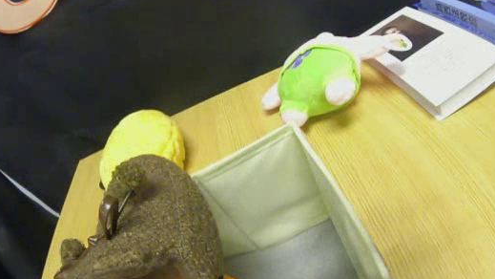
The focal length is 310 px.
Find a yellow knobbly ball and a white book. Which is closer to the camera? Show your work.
Yellow knobbly ball: at (144, 134), depth ≈ 48.8 cm
White book: at (453, 62), depth ≈ 34.7 cm
Depths: 34.7 < 48.8
Answer: white book
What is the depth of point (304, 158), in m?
0.258
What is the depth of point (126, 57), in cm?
68.7
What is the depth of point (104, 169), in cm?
49.9
